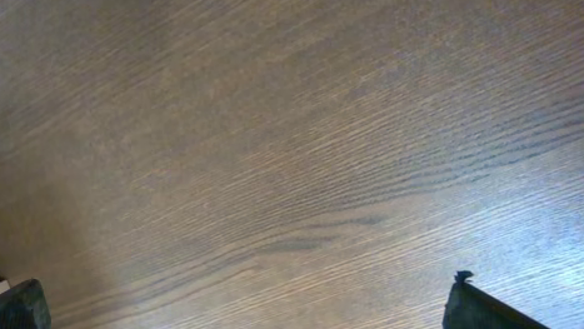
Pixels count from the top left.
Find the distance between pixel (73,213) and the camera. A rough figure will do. 328 mm
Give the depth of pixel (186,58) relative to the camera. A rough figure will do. 296 mm
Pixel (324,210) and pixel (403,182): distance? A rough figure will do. 59 mm
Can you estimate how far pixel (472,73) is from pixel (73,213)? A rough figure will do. 324 mm
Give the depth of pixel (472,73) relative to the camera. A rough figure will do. 278 mm
